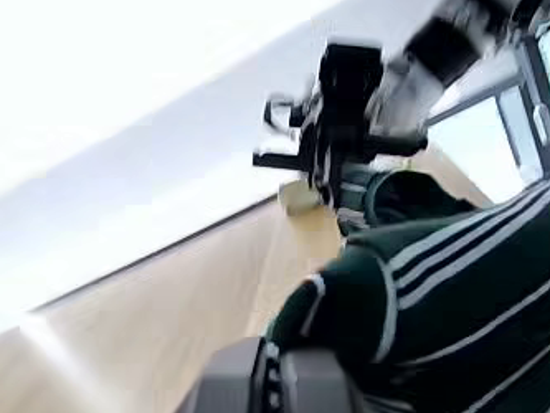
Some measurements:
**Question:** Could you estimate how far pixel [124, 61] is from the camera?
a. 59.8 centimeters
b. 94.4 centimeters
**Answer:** b

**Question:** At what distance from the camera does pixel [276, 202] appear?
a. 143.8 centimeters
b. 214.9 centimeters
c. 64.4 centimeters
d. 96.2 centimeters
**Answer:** d

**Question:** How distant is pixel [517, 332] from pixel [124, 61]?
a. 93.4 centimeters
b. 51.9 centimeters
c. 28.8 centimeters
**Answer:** a

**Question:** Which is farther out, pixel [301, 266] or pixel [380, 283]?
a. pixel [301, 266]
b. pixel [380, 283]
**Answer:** a

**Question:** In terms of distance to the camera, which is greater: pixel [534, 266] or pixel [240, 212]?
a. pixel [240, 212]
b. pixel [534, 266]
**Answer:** a

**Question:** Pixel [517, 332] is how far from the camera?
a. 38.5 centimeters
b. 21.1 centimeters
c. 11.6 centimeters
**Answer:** c

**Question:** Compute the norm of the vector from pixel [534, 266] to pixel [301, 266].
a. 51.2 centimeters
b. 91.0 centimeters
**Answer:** a

